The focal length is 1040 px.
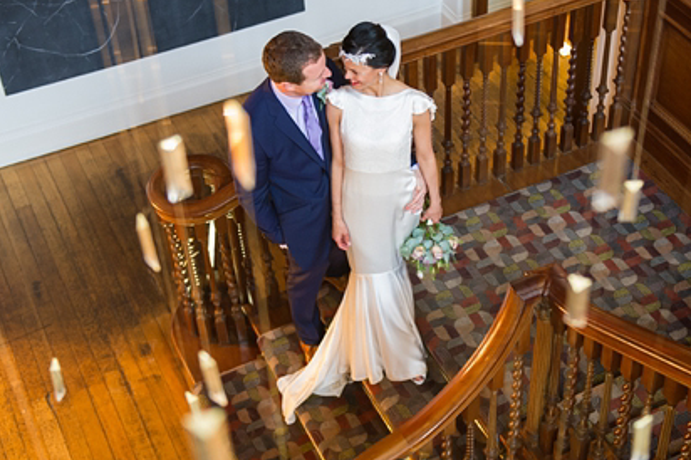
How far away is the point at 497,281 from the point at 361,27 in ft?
5.36

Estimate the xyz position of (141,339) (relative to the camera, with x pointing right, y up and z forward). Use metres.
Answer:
(-1.02, -0.55, 5.22)

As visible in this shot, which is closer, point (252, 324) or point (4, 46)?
point (252, 324)

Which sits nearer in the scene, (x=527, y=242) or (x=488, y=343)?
(x=488, y=343)

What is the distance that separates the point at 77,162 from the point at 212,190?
210 cm

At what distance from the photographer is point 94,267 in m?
5.61

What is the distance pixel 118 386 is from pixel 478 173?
1999mm

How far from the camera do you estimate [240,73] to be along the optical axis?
6.76m

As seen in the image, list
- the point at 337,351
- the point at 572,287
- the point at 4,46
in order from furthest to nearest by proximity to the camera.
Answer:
the point at 4,46, the point at 337,351, the point at 572,287

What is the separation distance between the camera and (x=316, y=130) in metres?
3.83

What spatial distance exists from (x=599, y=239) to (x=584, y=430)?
126cm

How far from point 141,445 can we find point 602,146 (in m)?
2.63

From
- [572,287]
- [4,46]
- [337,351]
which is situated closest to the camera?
[572,287]

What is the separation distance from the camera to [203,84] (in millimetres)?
6679

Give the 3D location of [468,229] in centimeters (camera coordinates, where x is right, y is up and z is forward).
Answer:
(57, 0, 484)

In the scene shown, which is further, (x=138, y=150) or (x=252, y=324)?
(x=138, y=150)

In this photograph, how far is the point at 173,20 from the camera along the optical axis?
6420 millimetres

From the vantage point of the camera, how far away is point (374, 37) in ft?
11.0

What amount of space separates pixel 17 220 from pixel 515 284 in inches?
139

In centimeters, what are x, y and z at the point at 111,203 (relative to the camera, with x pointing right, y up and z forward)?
(-134, 15, 601)

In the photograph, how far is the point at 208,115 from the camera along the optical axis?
6.66 m

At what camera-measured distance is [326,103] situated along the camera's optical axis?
145 inches

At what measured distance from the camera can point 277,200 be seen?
3938mm
